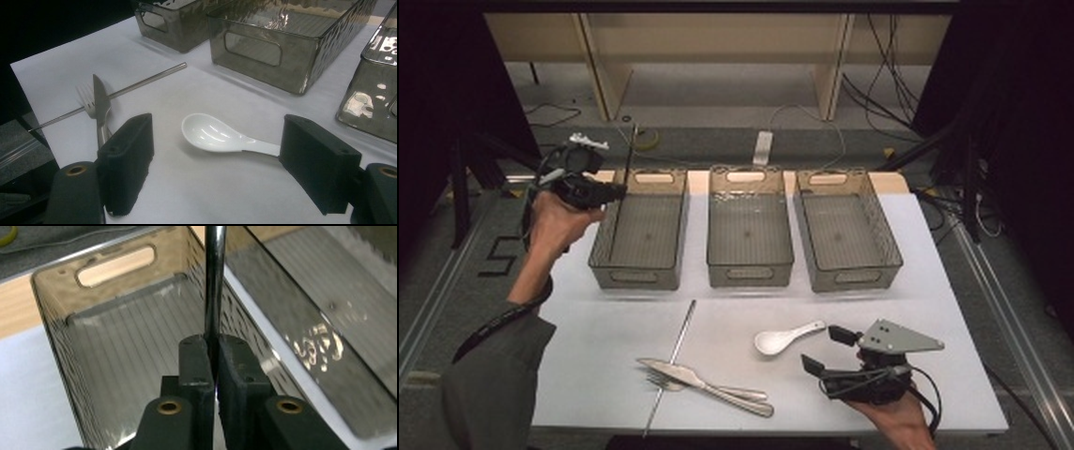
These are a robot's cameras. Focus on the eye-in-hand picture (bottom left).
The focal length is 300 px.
[INFO] camera range to the basket at column 57, row 303: 300 millimetres
[INFO] the point at column 165, row 234 depth (from camera): 298 millimetres
[INFO] the point at column 289, row 346 depth from viewpoint: 316 millimetres
